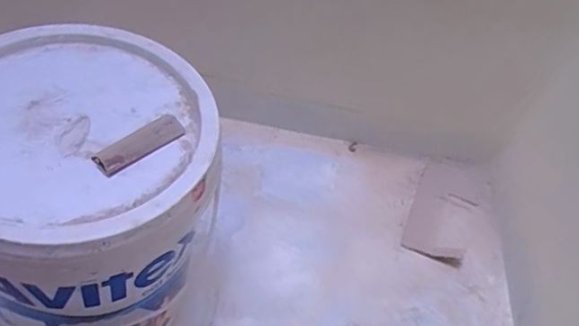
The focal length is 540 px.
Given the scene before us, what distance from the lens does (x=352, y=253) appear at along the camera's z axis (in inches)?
36.12

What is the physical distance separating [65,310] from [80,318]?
2.1cm

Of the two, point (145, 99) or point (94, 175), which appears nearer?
point (94, 175)

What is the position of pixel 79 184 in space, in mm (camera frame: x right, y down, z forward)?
(-193, 19, 476)

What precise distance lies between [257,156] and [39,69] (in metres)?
0.512

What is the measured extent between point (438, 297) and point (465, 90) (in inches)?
13.93

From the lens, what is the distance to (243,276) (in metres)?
0.838

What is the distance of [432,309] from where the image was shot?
86.8cm

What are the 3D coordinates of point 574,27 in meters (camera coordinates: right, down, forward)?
(0.420, -0.200, 0.870)

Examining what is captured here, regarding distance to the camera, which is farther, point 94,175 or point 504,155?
point 504,155

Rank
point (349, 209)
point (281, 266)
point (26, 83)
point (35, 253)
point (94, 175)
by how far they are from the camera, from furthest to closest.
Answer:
point (349, 209)
point (281, 266)
point (26, 83)
point (94, 175)
point (35, 253)

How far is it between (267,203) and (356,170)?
196 millimetres

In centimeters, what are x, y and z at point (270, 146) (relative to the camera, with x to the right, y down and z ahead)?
(-3.8, -3.2, 104.5)

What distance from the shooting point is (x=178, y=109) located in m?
0.569

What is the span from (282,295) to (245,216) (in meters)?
0.149

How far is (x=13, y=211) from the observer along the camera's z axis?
443 mm

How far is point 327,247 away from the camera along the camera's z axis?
91.8 centimetres

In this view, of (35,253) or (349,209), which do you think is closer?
(35,253)

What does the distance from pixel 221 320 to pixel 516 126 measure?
616 millimetres

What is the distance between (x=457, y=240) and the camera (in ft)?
3.151

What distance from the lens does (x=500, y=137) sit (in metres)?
1.019

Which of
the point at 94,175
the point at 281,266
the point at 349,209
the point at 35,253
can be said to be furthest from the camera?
the point at 349,209

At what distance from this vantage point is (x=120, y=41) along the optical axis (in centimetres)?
59.7
